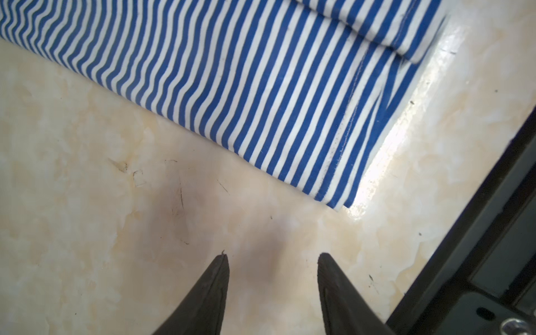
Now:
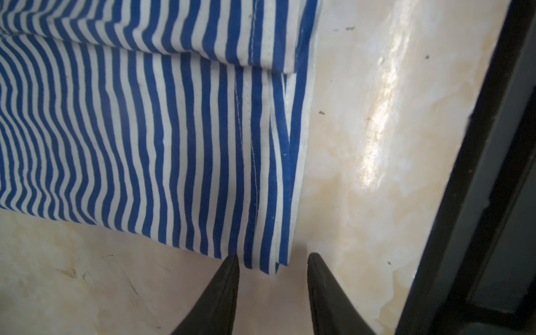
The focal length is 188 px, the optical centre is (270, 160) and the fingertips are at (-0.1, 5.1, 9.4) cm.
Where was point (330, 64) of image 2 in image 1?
[432, 71]
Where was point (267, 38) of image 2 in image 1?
[411, 33]
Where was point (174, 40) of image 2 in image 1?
[344, 9]
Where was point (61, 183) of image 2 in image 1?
[172, 79]
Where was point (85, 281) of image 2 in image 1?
[132, 178]
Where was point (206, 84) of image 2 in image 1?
[338, 49]
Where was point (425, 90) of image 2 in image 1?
[488, 113]
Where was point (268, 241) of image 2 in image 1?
[344, 182]
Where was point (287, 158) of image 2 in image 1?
[378, 124]
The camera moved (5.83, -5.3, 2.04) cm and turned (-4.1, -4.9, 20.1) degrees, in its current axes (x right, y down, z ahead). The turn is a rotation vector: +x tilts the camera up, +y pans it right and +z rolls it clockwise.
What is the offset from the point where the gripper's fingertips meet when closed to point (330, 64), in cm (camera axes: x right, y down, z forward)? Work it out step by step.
Same point in image 1: (432, 71)
Lens distortion: small
Corrected for the turn = (432, 71) rotated by (4.1, 4.9, -20.1) degrees = (422, -14)
Disparity in x = 422 - 330 = 92 px
Pixels from centre = 422 - 270 = 152 px
Depth = (focal length · move right - pixels from centre · move ahead) / disparity = (188 · 5.83 - 152 · 2.04) / 92 = (1096.04 - 310.08) / 92 = 785.96 / 92 = 8.5 cm
Right of the camera ≈ 2.7 cm
Down from the camera ≈ -4.1 cm
From the fingertips = (right, down, depth) - fingertips = (2.7, -4.1, 8.5) - (-0.1, 5.1, 9.4) = (2.8, -9.2, -0.9) cm
Would the fingertips close on that exact spot? no
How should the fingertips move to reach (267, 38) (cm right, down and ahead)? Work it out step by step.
Same point in image 1: (411, 33)
Lens distortion: small
Corrected for the turn = (411, 33) rotated by (4.1, 4.9, -20.1) degrees = (385, -47)
Disparity in x = 385 - 267 = 118 px
Pixels from centre = 385 - 270 = 115 px
Depth = (focal length · move right - pixels from centre · move ahead) / disparity = (188 · 5.83 - 115 · 2.04) / 118 = (1096.04 - 234.6) / 118 = 861.44 / 118 = 7.3 cm
Right of the camera ≈ -0.1 cm
Down from the camera ≈ -4.4 cm
From the fingertips = (right, down, depth) - fingertips = (-0.1, -4.4, 7.3) - (-0.1, 5.1, 9.4) = (0.0, -9.5, -2.1) cm
Would the fingertips close on that exact spot? no
